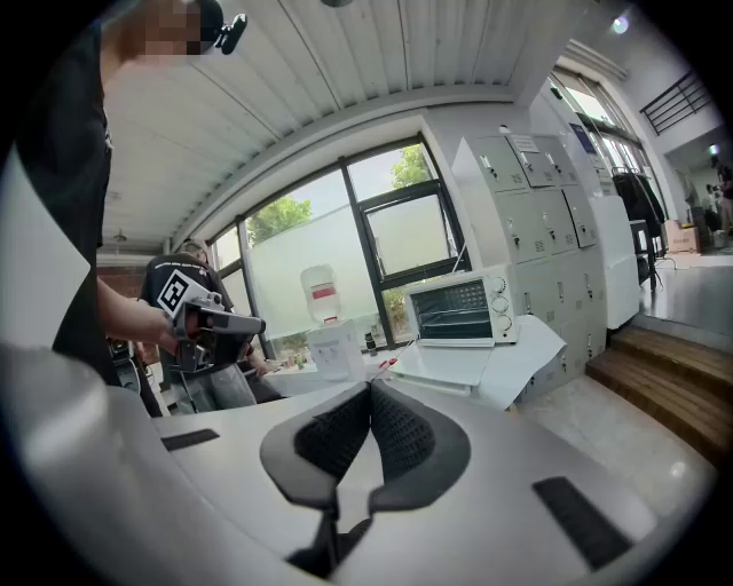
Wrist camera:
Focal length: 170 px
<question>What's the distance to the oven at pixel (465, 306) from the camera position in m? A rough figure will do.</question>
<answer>0.6 metres</answer>
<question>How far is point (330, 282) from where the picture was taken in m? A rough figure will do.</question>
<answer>1.4 metres</answer>
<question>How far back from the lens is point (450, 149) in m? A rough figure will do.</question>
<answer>1.3 metres</answer>
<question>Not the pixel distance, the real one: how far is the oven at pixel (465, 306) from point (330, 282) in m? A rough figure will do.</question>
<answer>1.0 metres</answer>
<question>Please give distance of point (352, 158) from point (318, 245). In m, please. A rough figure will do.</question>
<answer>1.1 metres</answer>
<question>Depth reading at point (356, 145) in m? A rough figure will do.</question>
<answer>1.6 metres</answer>
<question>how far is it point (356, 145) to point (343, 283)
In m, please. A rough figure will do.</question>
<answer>1.6 metres</answer>
